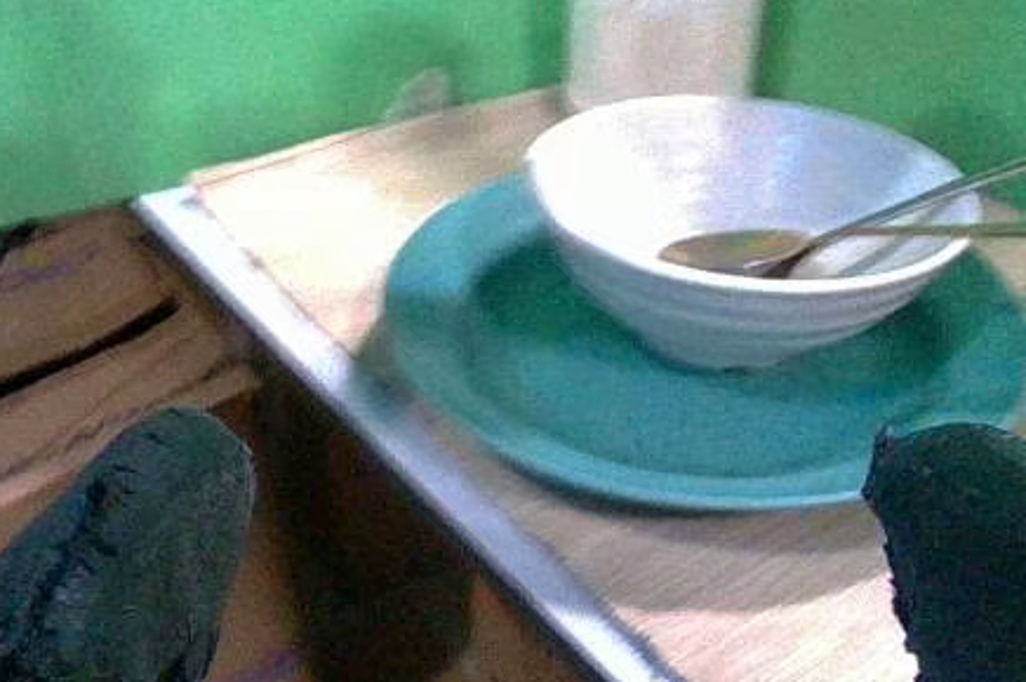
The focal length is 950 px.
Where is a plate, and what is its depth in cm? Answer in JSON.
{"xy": [502, 344], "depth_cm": 35.2}
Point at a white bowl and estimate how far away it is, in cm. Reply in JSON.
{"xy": [631, 175], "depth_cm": 37.7}
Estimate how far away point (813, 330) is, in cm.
28.0
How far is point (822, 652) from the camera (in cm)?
25.1
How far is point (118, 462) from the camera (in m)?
0.08
